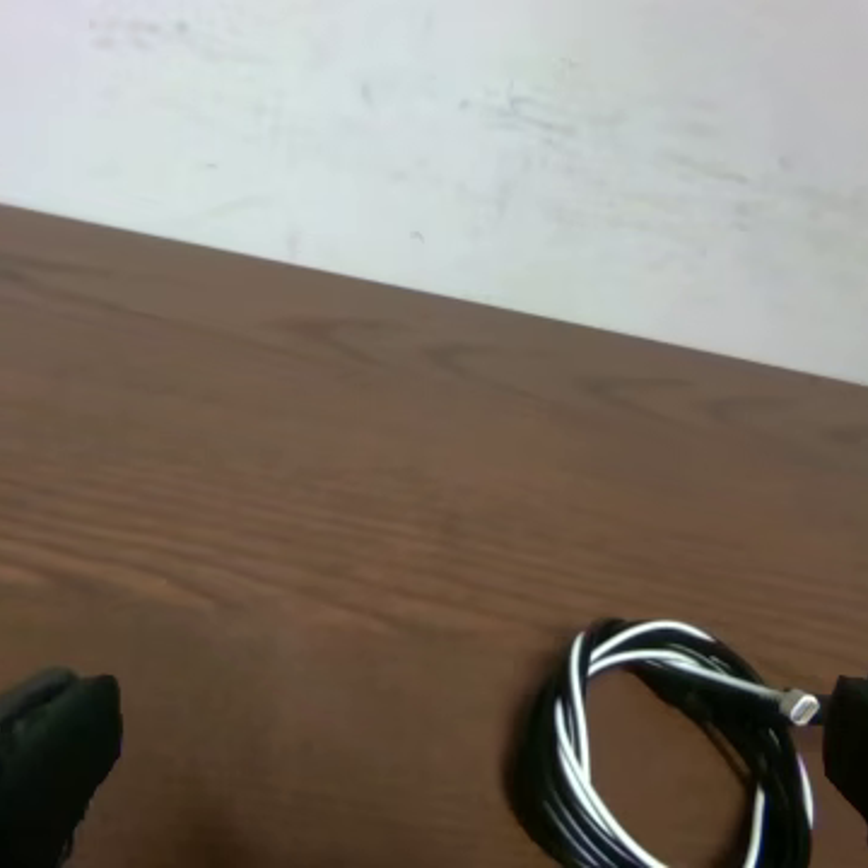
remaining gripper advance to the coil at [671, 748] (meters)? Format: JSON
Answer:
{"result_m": 0.144}
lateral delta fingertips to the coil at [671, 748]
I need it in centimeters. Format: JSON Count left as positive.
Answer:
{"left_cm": -7.3}
